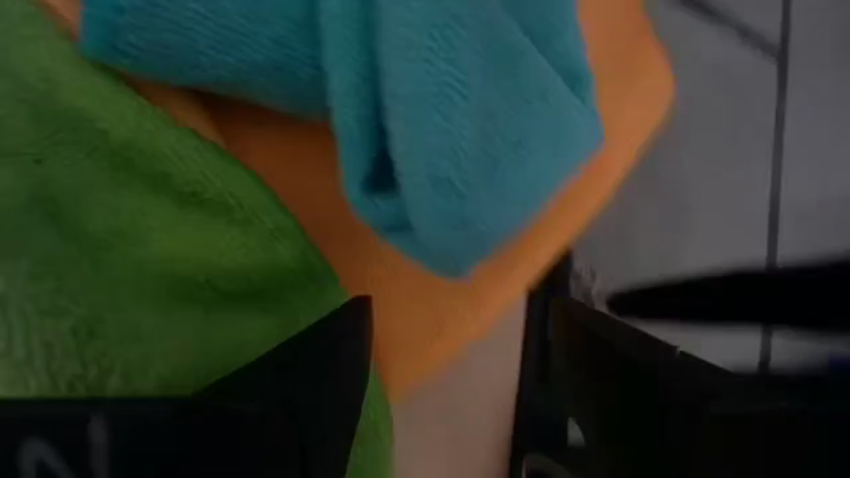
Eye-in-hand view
- Could you work out how far sideways the hand must move to line up with the sky blue towel near (x=446, y=80), in meters?
- Best guess: 0.006 metres to the left.
- How far away from the fingertips is the orange towel near (x=434, y=312), in meters?
- Close to 0.030 metres.
- Robot, how far up or down in your own frame do you need to shift to line up with the sky blue towel near (x=446, y=80), in meters?
- Target offset 0.057 metres up.
